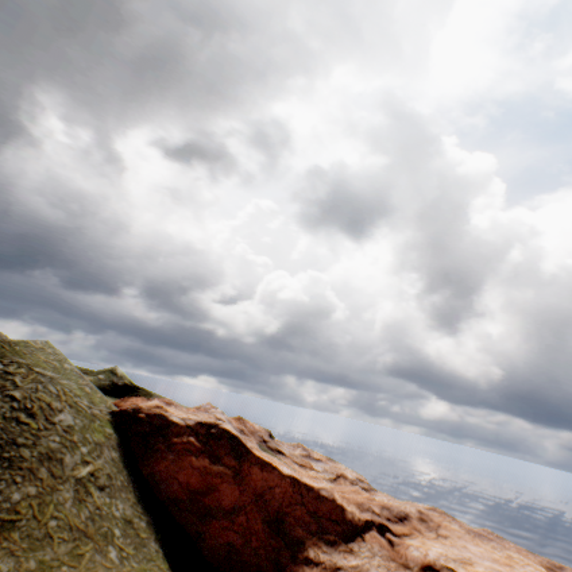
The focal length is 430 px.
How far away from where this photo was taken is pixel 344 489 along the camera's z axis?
168 feet

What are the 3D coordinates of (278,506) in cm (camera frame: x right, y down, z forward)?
(-16, 1830, 3934)

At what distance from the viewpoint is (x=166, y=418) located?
41.2 m

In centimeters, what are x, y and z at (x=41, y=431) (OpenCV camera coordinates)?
(-1650, 968, 3356)

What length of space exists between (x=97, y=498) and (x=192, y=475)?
7.96 meters

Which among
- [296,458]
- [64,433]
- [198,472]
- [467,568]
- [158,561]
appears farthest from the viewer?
[296,458]

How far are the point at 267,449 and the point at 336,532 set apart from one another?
1634cm

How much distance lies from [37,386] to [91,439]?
565 cm

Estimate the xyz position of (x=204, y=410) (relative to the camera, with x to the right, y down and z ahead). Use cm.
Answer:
(-867, 1374, 5259)

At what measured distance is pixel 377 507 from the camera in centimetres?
4697

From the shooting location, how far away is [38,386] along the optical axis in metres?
36.1

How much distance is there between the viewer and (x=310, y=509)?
40716 millimetres

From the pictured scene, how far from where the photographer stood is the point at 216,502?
38.3 m

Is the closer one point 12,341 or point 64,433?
point 64,433

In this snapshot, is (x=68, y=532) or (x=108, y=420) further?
(x=108, y=420)

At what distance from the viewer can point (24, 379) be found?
119ft

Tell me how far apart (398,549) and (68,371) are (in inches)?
1359

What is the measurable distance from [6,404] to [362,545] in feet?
103

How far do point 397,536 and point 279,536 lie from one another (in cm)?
1423

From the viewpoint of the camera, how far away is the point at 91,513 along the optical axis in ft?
102

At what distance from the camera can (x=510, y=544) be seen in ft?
182

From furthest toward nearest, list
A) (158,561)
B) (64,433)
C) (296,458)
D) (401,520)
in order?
(296,458) > (401,520) > (64,433) > (158,561)

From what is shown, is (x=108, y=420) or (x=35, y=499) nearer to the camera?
(x=35, y=499)
